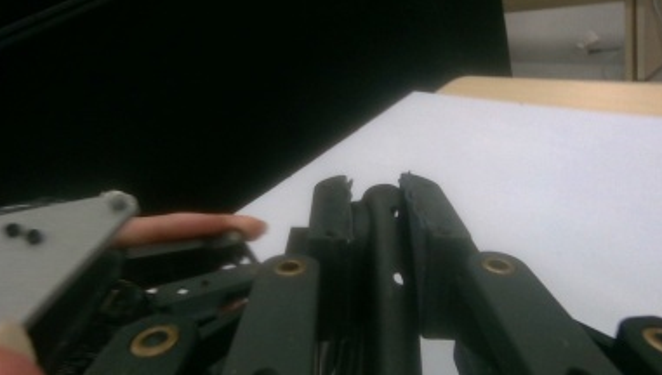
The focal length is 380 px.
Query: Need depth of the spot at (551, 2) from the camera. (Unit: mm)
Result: 1523mm.
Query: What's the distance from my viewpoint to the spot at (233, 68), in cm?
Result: 92.9cm.
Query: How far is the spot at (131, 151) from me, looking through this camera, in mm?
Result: 750mm.
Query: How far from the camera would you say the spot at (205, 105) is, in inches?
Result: 34.8in.
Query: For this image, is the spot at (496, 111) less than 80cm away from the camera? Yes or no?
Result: Yes.
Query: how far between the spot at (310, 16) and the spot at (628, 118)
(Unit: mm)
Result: 882mm.
